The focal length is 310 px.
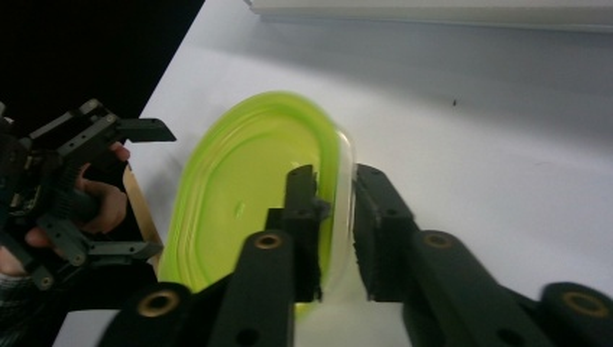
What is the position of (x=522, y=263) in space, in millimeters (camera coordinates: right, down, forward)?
(79, 33, 114)

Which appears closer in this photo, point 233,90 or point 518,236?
point 518,236

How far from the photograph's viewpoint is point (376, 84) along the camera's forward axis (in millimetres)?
188

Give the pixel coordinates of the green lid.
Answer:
[246, 188]

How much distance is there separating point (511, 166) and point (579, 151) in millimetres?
22

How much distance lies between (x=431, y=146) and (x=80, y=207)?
277mm

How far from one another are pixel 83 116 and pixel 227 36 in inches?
6.81

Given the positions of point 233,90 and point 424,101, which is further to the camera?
point 233,90

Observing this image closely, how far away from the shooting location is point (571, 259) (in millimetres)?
105

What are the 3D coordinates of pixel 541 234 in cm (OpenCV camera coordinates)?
(8.6, 2.2, 11.3)

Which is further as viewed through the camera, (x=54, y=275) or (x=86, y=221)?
(x=86, y=221)

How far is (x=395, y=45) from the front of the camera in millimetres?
187

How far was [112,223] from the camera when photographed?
0.290 m

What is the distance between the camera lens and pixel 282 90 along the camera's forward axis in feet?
0.823

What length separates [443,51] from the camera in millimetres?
164

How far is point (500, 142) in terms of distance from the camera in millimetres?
132

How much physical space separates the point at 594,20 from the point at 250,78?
23.6 cm

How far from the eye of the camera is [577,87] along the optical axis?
0.120 metres
